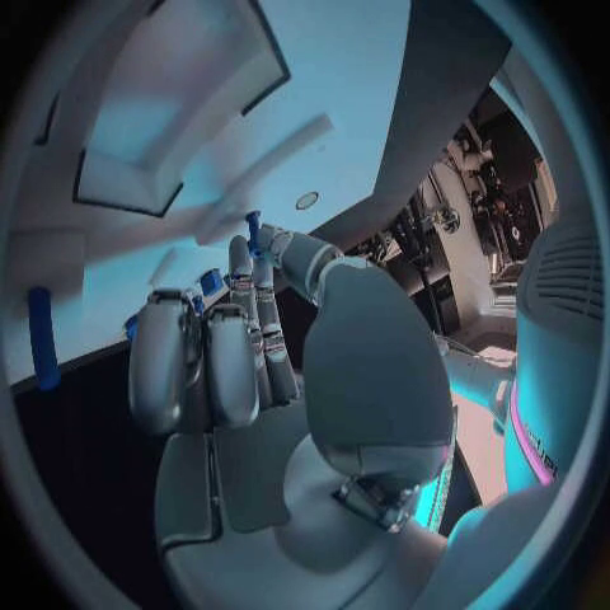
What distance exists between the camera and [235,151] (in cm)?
7.0

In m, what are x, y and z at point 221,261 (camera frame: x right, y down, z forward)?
(-0.082, -0.036, 0.166)

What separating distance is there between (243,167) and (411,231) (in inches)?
23.46

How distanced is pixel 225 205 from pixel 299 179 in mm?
55

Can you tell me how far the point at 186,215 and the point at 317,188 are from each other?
106mm

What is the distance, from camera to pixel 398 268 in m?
1.236

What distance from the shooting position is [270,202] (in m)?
0.121

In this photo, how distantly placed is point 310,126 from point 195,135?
65 mm

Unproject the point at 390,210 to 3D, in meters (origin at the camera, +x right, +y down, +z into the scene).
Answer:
(0.220, -0.183, 0.359)

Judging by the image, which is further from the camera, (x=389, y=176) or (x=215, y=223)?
(x=389, y=176)

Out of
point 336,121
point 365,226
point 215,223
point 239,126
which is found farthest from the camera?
point 365,226

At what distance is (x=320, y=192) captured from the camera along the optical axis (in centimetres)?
14.9

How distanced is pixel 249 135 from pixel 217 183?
30 mm

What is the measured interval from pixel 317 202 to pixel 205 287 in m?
0.137

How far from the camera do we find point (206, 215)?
0.100 meters

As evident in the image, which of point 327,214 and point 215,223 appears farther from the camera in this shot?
point 327,214

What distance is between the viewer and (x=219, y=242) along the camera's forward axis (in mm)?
133

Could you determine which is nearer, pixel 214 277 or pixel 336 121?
pixel 336 121

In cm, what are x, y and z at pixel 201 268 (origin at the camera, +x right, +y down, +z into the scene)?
(-10.0, -2.9, 15.5)

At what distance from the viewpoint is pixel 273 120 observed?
0.209ft

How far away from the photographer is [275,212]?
13.8 centimetres

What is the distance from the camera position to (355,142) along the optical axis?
4.09 inches

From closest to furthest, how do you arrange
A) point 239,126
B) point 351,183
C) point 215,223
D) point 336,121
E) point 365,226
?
point 239,126 → point 336,121 → point 215,223 → point 351,183 → point 365,226
